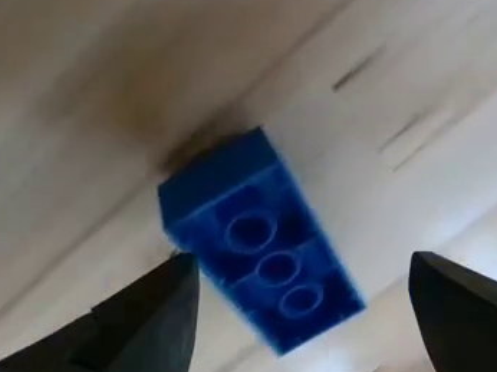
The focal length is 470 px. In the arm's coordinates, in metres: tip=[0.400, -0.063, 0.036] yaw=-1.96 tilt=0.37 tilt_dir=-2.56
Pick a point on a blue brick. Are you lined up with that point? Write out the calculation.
Blue brick: at (260, 240)
Going straight down, the gripper lands at: (291, 235)
Gap right in the picture ~ -0.008 m
Gap up in the picture ~ 0.000 m
Picture right, in the arm's axes = (cos(yaw), sin(yaw)) = (cos(-1.96), sin(-1.96)) = (-0.379, -0.925)
Picture up, in the arm's axes = (-sin(yaw), cos(yaw)) = (0.925, -0.379)
Move = gap right * picture right + gap up * picture up = -0.008 * (-0.379, -0.925) + 0.000 * (0.925, -0.379) = (0.003, 0.007) m
Goal = tip + move = (0.400, -0.063) + (0.003, 0.007) = (0.403, -0.056) m
Length of the move = sqrt(0.003**2 + 0.007**2) = 0.008 m
Lined up (within 0.02 m)? 0.008 < 0.02, so yes
